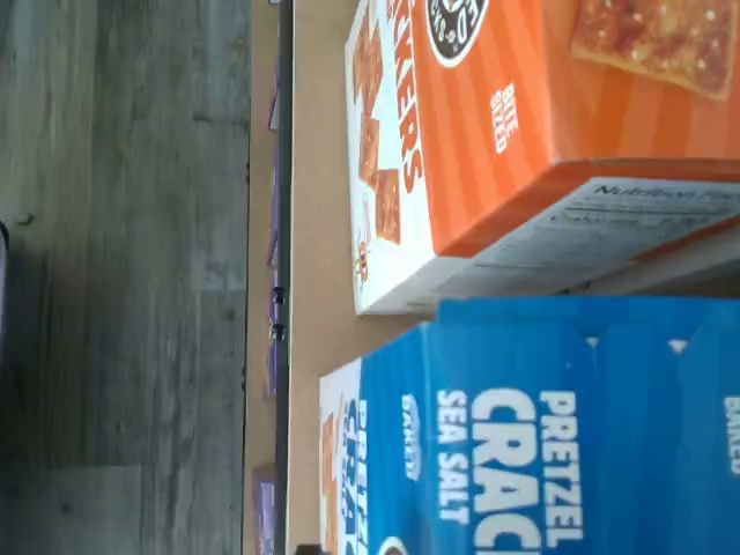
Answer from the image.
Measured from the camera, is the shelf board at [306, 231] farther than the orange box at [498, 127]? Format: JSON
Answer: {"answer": true}
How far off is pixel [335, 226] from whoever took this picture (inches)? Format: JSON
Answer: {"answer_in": 13.4}
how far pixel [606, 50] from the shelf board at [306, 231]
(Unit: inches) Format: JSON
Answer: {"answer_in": 8.5}
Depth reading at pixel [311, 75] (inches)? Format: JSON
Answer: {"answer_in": 13.8}
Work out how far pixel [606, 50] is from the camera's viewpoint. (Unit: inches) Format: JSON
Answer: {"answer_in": 5.4}
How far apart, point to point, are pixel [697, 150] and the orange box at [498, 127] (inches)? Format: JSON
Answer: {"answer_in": 1.6}
